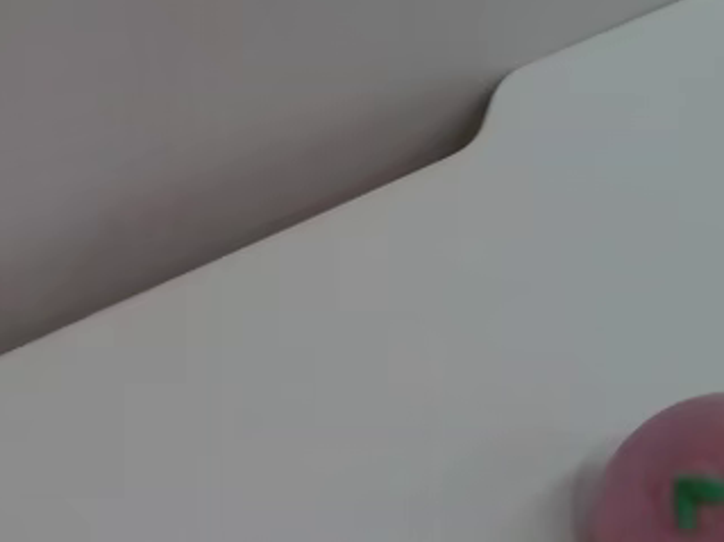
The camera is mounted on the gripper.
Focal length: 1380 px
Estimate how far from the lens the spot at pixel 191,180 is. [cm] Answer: 42.3
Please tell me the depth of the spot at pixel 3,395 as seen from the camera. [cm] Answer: 35.8
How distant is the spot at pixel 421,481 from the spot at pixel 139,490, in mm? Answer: 76
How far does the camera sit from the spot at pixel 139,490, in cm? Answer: 34.5
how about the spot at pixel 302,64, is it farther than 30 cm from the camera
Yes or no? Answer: Yes.
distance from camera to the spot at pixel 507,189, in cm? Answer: 47.0
